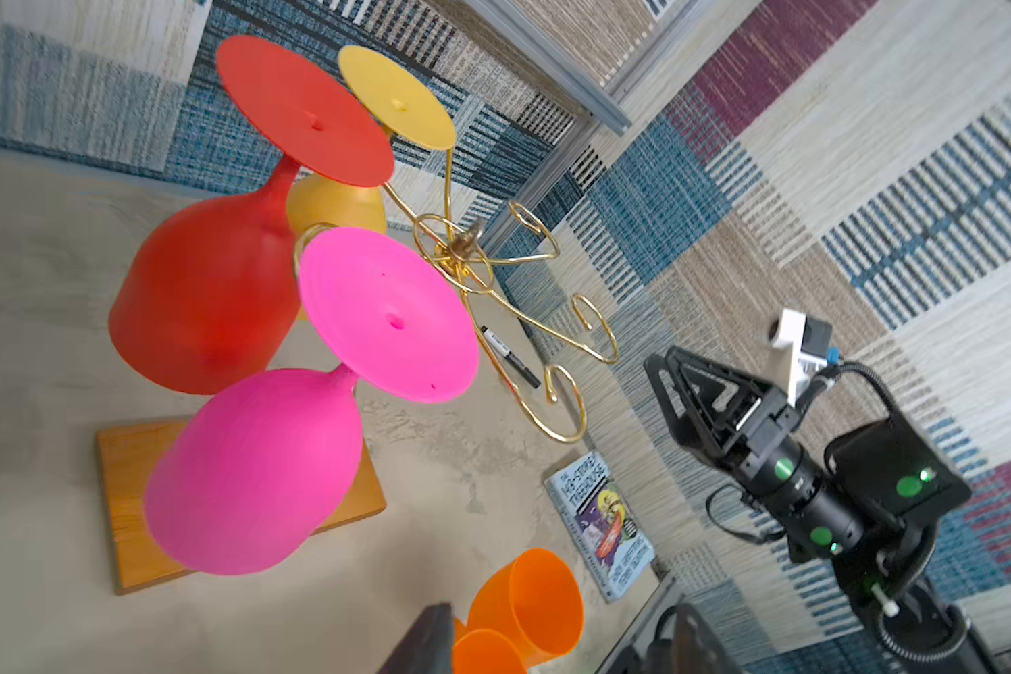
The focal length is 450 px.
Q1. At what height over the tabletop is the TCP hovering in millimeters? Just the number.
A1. 388

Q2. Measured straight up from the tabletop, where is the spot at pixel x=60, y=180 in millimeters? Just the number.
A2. 0

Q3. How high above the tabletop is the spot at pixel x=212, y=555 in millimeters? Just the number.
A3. 192

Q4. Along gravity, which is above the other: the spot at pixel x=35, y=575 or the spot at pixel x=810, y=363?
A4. spot at pixel x=810, y=363

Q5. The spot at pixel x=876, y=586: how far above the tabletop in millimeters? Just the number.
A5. 374

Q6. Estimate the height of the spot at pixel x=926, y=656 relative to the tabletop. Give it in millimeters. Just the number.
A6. 370

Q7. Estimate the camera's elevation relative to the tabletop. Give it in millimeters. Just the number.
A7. 462

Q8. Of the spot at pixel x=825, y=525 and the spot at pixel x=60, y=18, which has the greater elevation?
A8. spot at pixel x=825, y=525

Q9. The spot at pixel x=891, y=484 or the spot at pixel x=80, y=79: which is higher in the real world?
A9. spot at pixel x=891, y=484

